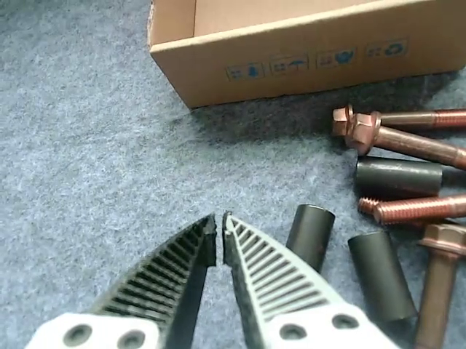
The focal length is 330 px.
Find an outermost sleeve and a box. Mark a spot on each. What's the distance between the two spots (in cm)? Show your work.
Outermost sleeve: at (311, 233), depth ≈ 14.2 cm
Box: at (291, 50), depth ≈ 15.3 cm
Offset in the image plane ≈ 8.3 cm
Depth offset = 15.3 - 14.2 = 1.1 cm
Total distance = sqrt(offset in the image plane^2 + depth offset^2) = sqrt(8.3^2 + 1.1^2) = 8.4 cm
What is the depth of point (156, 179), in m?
0.190
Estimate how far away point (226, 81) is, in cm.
17.5
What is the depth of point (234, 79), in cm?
17.3
